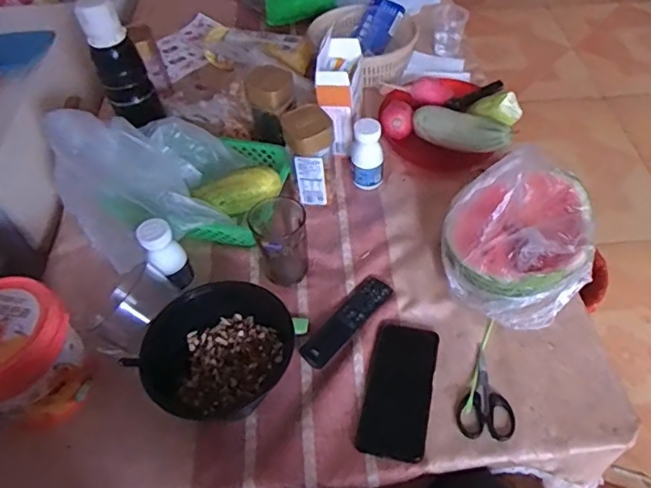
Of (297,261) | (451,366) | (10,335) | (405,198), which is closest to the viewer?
(10,335)

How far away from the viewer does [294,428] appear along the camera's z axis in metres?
0.599

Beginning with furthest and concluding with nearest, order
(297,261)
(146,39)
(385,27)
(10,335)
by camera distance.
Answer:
(385,27) → (146,39) → (297,261) → (10,335)

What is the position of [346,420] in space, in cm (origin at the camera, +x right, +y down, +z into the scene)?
(2.5, 20.3, 60.6)

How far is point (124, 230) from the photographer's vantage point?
2.396 ft

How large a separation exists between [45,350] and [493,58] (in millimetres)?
1642

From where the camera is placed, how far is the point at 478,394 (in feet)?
1.987

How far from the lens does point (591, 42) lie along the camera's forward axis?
1776mm

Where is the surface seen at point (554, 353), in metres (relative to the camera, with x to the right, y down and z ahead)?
(0.285, 0.137, 0.633)

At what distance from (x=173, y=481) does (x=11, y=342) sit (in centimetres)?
22.2

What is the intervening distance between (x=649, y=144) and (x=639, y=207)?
11.39 inches

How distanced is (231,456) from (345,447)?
12.7 centimetres

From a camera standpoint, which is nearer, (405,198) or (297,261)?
(297,261)

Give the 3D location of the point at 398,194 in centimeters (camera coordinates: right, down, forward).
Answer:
(11.5, -7.7, 81.6)

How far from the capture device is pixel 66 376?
0.603 meters

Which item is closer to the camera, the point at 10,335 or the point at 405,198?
the point at 10,335

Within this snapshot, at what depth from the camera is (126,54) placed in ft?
2.584

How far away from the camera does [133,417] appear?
24.96 inches

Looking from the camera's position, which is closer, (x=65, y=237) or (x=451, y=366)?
(x=451, y=366)

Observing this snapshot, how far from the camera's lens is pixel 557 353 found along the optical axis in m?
0.632

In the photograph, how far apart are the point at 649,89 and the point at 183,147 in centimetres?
154.8

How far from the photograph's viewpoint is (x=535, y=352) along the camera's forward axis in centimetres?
63.8

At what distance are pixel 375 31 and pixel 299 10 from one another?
210mm
